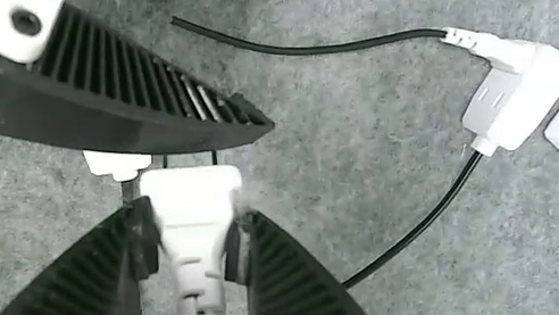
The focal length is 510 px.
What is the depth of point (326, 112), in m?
0.246
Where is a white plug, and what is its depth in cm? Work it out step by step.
Pixel: (530, 74)
Edges: (490, 155), (512, 39)
Span in pixels = sqrt((512 - 490)^2 + (155 - 39)^2) = 118 px
Actual span: about 5.4 cm
Depth = focal length * actual span / span in pixels = 510 * 5.4 / 118 = 23.3 cm
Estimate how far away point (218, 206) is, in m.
0.125
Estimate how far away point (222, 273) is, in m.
0.123
